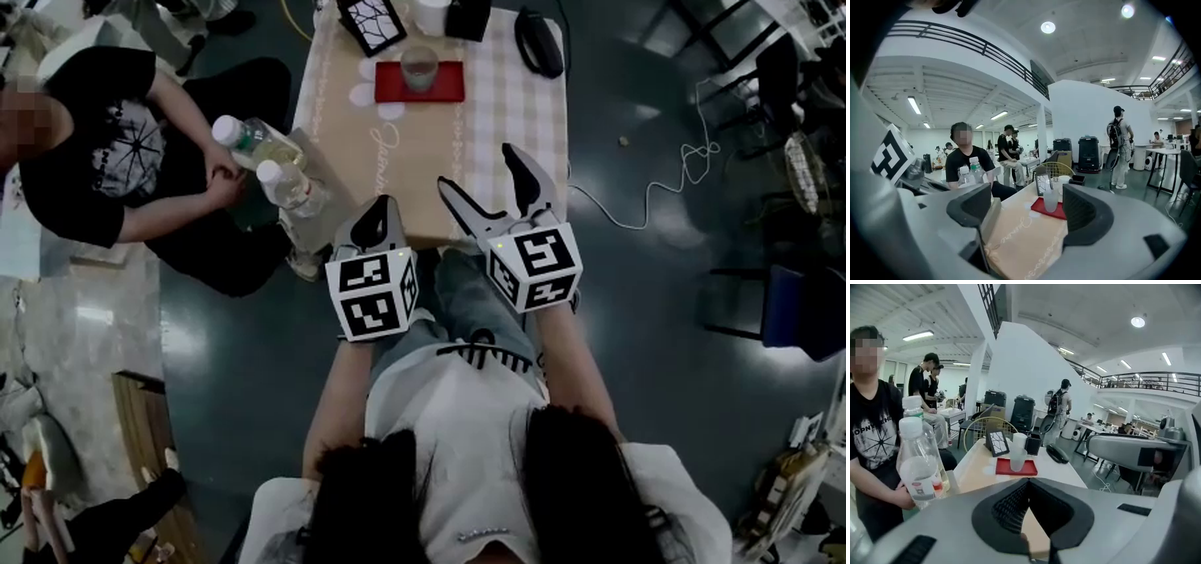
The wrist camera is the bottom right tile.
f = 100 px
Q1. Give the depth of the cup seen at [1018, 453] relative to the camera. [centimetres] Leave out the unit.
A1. 44.2

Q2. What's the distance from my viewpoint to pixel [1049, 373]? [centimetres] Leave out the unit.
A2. 316.0

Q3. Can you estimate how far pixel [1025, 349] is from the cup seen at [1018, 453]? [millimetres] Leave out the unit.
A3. 3479

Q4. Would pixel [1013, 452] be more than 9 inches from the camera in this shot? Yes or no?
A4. Yes

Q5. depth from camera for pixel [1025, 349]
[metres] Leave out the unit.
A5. 2.827

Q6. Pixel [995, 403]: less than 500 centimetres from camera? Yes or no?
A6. Yes

